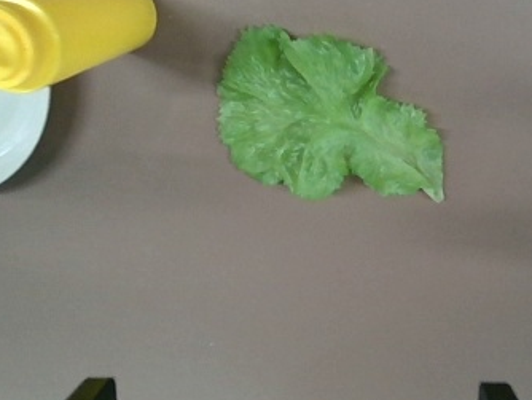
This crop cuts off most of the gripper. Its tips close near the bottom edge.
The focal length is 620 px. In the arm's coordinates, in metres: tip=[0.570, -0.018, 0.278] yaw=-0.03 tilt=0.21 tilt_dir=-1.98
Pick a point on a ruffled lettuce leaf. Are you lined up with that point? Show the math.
Ruffled lettuce leaf: at (325, 117)
Where the gripper would land: (353, 140)
Error right in the picture: about -0.018 m
Error up in the picture: about 0.014 m
Picture right, in the arm's axes = (cos(yaw), sin(yaw)) = (cos(-0.03), sin(-0.03)) = (1.000, -0.030)
Picture up, in the arm's axes = (-sin(yaw), cos(yaw)) = (0.030, 1.000)
Move = error right * picture right + error up * picture up = -0.018 * (1.000, -0.030) + 0.014 * (0.030, 1.000) = (-0.018, 0.015) m
Goal = tip + move = (0.570, -0.018) + (-0.018, 0.015) = (0.552, -0.003) m
Length of the move = sqrt((-0.018)^2 + 0.015^2) = 0.023 m
Lined up (within 0.02 m)? 0.023 >= 0.02, so no
